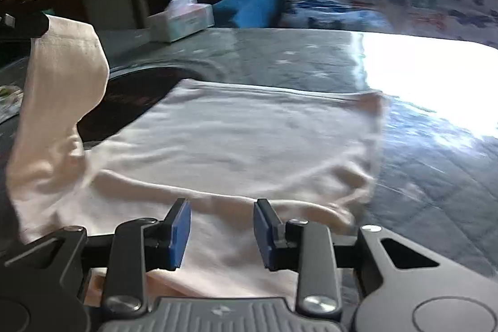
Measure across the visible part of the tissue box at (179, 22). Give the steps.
Real size ≈ 14.8 cm
Endpoints: (150, 30), (213, 15)
Size in pixels = √((213 − 150)² + (30 − 15)²) = 65 px
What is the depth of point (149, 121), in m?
0.398
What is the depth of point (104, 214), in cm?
25.8
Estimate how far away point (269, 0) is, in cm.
173.7
